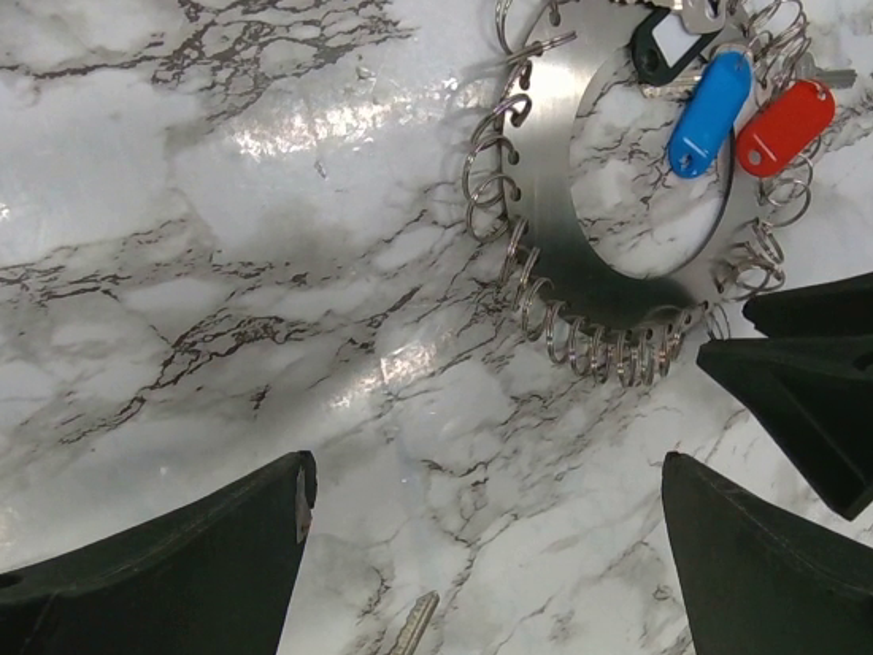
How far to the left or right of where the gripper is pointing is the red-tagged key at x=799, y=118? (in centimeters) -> Maybe 12.4 cm right.
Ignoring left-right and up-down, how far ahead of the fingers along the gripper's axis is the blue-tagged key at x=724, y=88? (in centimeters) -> About 15.8 cm along the axis.
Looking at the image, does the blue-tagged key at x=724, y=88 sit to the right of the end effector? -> Yes.
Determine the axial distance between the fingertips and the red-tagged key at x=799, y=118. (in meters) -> Still 0.165 m.
